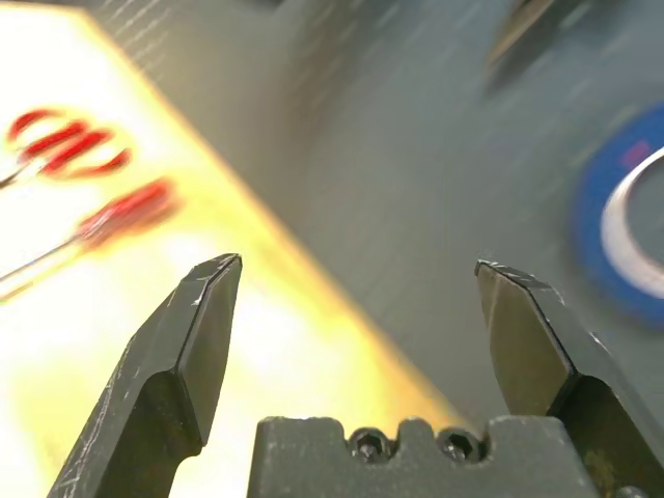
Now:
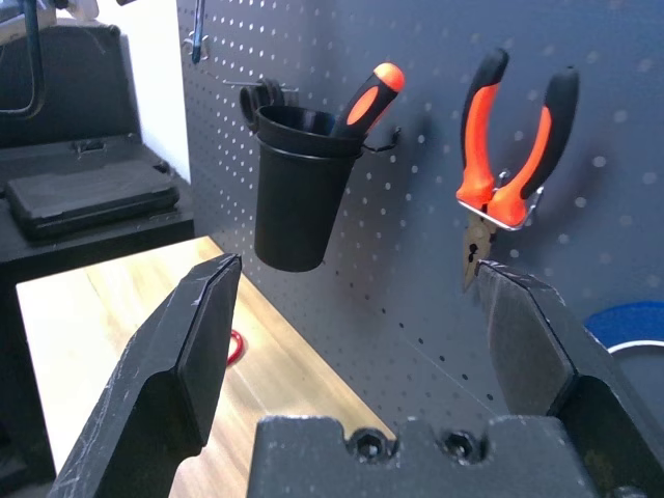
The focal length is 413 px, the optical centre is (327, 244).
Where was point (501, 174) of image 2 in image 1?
out of view
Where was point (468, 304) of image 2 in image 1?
[465, 103]
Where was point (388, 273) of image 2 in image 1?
[354, 64]
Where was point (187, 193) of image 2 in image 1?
out of view
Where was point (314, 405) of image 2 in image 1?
[220, 239]
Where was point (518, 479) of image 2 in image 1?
on the gripper
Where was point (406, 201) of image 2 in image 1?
out of view
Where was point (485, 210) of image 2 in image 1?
out of view
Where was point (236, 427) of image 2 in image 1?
[111, 252]
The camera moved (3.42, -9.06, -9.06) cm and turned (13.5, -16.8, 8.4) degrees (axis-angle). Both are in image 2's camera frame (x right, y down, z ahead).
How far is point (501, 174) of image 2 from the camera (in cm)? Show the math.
Match in image 1: out of view, so can't triangulate
Depth ≈ 26.9 cm
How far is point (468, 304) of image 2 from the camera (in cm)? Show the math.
Match in image 1: (465, 103)
Lens distortion: small
Without the rotation = (465, 103) rotated by (-13.5, 16.8, -8.4) degrees = (586, 164)
Parallax in y = 164 − 304 = -140 px
Pixels from centre = 164 − 244 = -80 px
Depth = (focal length × move down − pixels from centre × move ahead) / parallax = (413 × (-9.06) − (-80) × (-9.06)) / (-140) = (-3741.78 − 724.8) / (-140) = -4466.58 / (-140) = 31.9 cm
